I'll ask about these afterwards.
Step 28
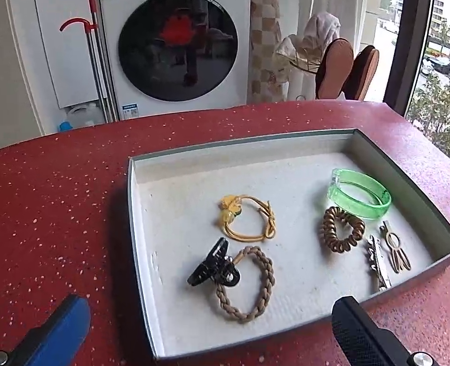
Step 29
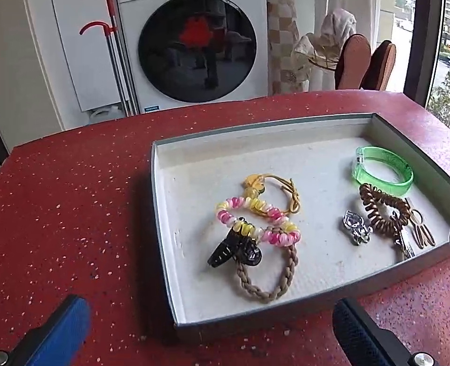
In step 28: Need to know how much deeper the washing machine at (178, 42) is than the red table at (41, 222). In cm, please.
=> Around 80.9 centimeters, I think.
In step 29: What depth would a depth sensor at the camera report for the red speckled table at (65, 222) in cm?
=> Approximately 26.5 centimeters.
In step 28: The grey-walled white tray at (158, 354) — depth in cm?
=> Roughly 15.1 centimeters from the viewpoint.
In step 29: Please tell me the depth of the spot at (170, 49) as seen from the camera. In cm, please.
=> It's 109.2 centimeters away.
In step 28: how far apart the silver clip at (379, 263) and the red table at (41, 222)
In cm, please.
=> Best guess: 34.0 centimeters.
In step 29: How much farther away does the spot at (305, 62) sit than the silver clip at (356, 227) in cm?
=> Roughly 79.1 centimeters.
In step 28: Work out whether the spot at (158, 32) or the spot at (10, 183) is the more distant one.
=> Probably the spot at (158, 32).
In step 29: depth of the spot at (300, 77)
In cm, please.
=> I'd estimate 107.4 centimeters.
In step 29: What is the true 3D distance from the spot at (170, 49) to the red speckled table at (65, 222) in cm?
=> About 101.6 centimeters apart.
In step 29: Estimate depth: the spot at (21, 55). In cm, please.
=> Close to 70.0 centimeters.
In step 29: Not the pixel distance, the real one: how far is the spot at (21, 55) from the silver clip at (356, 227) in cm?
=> I'd say 100.5 centimeters.
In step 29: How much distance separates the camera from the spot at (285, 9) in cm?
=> 114.1 centimeters, roughly.
